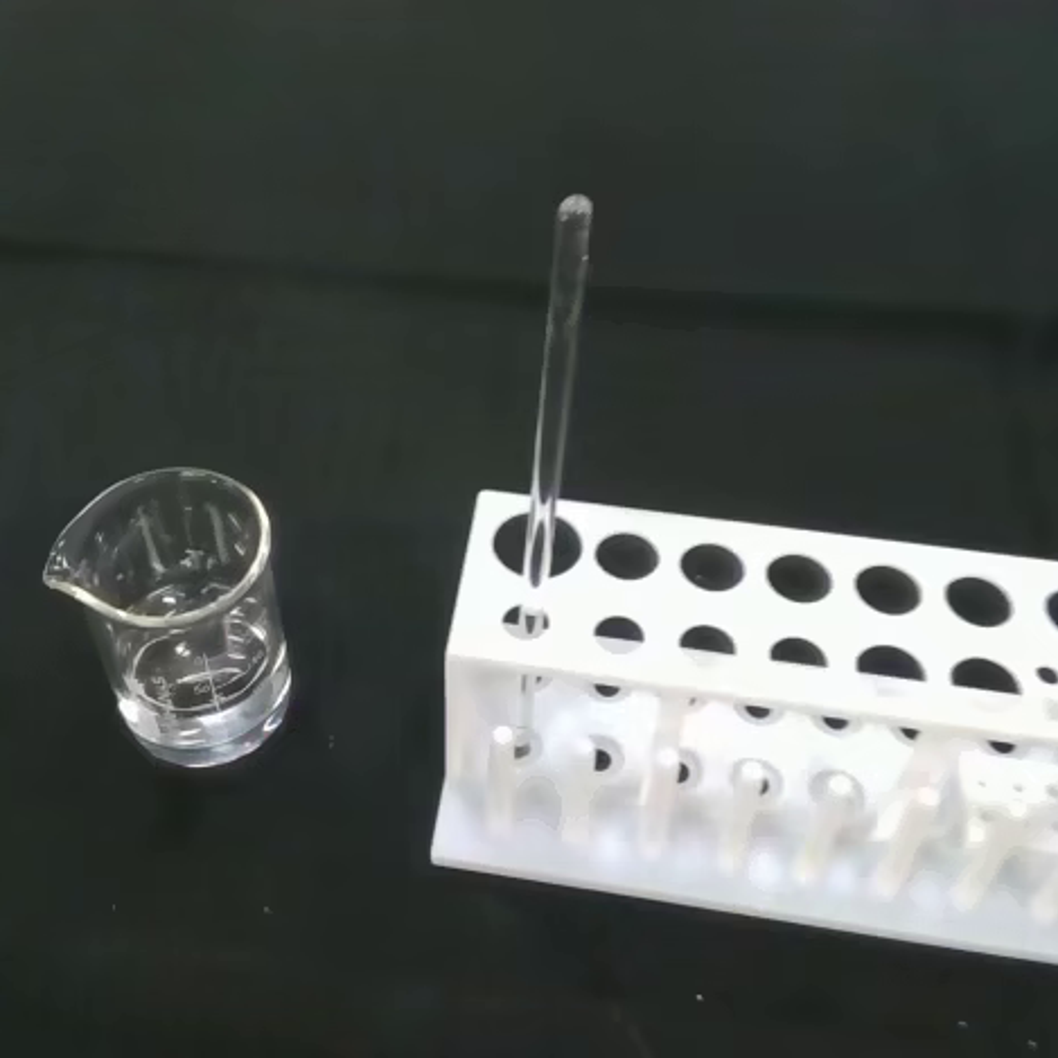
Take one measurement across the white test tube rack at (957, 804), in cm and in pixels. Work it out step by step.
Physical span: about 13.2 cm
Edges: (780, 919), (830, 536)
Span in pixels = sqrt((830 - 780)^2 + (919 - 536)^2) = 386 px
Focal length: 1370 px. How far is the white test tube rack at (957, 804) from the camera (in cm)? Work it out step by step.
Depth = focal length * physical span / span in pixels = 1370 * 13.2 / 386 = 46.8 cm
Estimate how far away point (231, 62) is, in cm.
80.9
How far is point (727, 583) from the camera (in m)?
0.47
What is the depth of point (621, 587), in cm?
45.4
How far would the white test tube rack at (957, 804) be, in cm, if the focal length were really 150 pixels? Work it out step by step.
Depth = focal length * physical span / span in pixels = 150 * 13.2 / 386 = 5.1 cm
